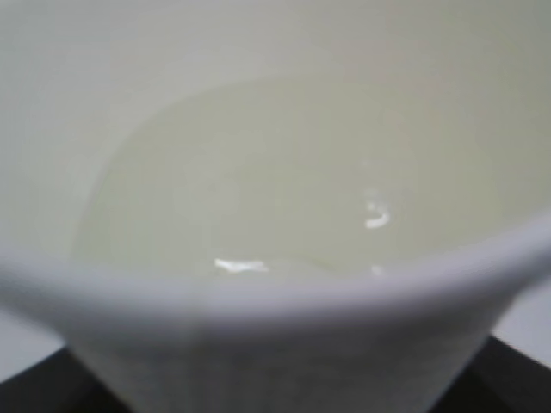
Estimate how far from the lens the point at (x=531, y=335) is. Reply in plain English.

Approximately 23.4 cm.

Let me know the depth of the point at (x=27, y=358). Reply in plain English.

That's 24.7 cm.

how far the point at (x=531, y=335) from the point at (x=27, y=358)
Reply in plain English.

roughly 28.5 cm

